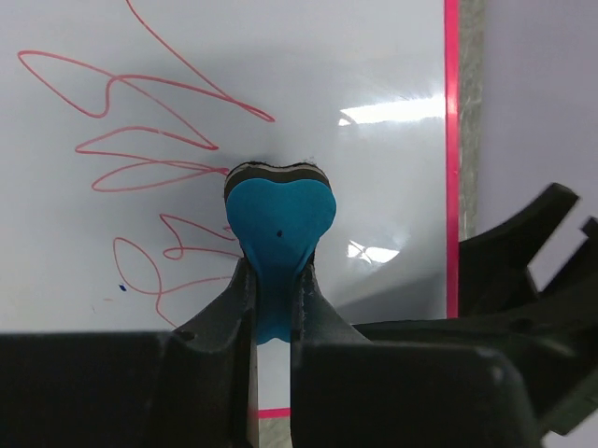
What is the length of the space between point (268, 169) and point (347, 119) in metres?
0.060

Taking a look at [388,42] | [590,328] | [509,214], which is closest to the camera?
[590,328]

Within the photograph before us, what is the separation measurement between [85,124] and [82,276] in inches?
3.13

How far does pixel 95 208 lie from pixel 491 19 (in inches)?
23.25

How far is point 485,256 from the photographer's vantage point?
0.213 meters

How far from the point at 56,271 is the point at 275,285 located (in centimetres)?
13.7

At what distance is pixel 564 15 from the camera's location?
0.504 meters

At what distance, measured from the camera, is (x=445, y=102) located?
164mm

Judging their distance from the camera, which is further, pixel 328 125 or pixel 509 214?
pixel 509 214

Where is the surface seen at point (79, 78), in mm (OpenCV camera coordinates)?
(-99, -67, 164)

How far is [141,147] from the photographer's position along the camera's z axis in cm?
17.2

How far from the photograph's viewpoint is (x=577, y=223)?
0.558 m

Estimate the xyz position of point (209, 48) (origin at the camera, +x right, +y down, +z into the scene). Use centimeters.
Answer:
(-3.8, -7.8, 15.9)

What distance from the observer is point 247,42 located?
0.158m

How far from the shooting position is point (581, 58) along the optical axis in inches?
19.76

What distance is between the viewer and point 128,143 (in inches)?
6.76

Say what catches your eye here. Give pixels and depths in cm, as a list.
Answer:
- red scribbles (149, 161): 17.4 cm
- blue bone-shaped eraser (277, 219): 11.6 cm
- whiteboard (374, 56): 15.8 cm

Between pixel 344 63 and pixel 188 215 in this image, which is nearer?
pixel 344 63
